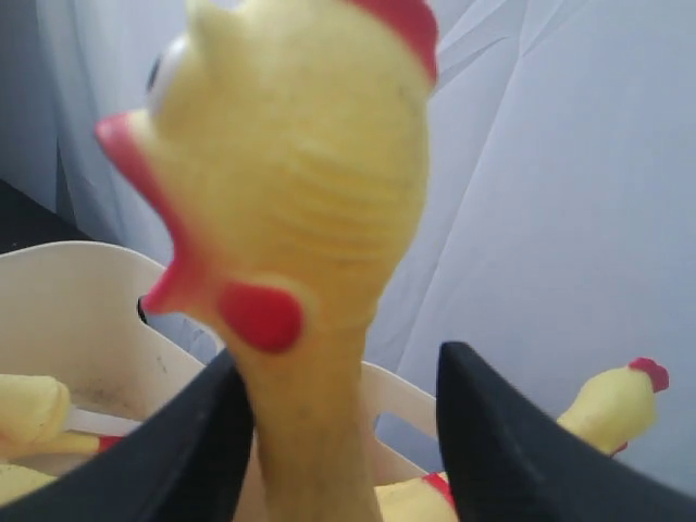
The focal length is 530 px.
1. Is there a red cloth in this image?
no
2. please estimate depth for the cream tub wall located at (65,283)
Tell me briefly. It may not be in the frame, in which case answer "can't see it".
Roughly 38.9 cm from the viewpoint.
